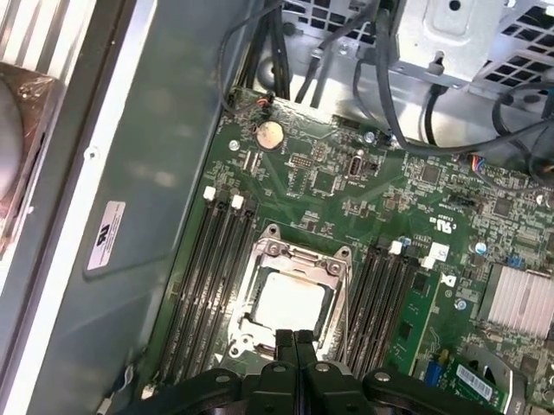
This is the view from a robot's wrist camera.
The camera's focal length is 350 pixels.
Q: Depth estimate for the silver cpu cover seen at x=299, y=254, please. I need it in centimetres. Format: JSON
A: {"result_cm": 24.8}
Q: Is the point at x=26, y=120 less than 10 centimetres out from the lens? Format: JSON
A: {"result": false}
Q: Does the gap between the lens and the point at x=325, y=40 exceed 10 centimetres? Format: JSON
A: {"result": true}
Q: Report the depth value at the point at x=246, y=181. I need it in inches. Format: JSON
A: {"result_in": 10.1}
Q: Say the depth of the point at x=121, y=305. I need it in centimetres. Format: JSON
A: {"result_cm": 18.9}
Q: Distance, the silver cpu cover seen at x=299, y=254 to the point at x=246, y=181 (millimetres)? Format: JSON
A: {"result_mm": 66}
